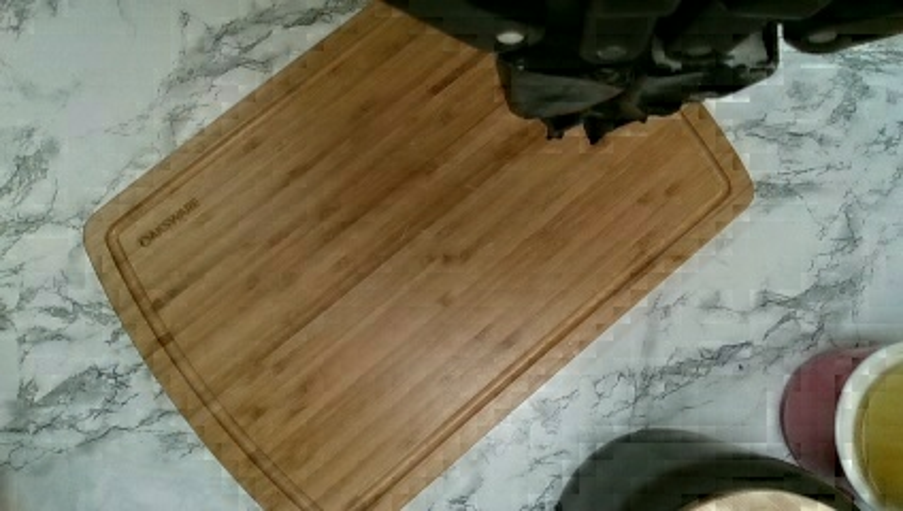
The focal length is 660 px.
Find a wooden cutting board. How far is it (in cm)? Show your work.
Position in the image: (405, 265)
Edges: (278, 74), (544, 379)
Size in the image = √((544 - 278)² + (379 - 74)²) = 405 px
True size ≈ 29.4 cm
Distance from the camera = focal length × true size / size in the image = 660 × 29.4 / 405 = 47.9 cm
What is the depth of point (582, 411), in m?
0.461
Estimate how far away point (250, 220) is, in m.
0.469
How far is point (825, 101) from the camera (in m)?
0.503
